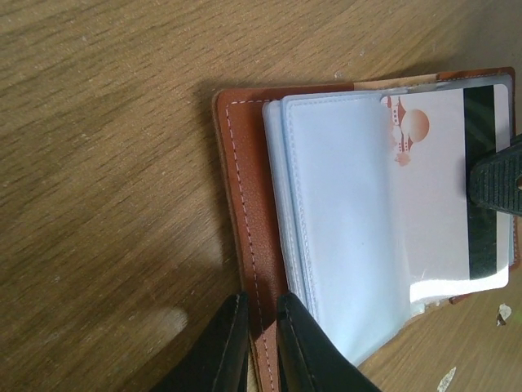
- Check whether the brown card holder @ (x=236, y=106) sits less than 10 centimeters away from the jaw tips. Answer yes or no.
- yes
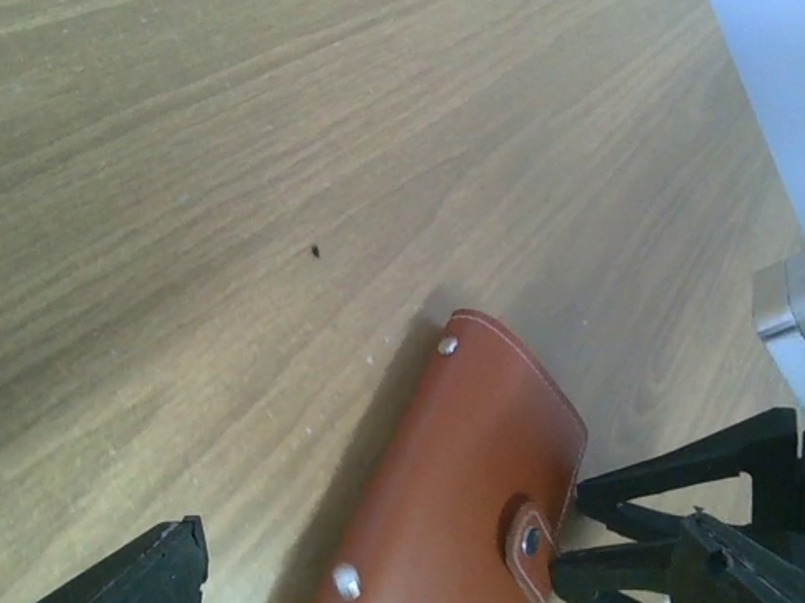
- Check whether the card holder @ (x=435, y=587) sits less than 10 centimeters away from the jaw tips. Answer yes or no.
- yes
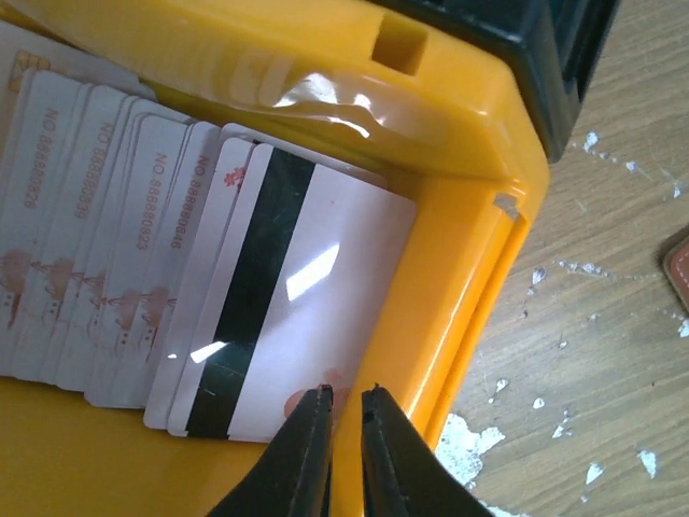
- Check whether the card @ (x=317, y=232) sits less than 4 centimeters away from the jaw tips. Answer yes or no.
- no
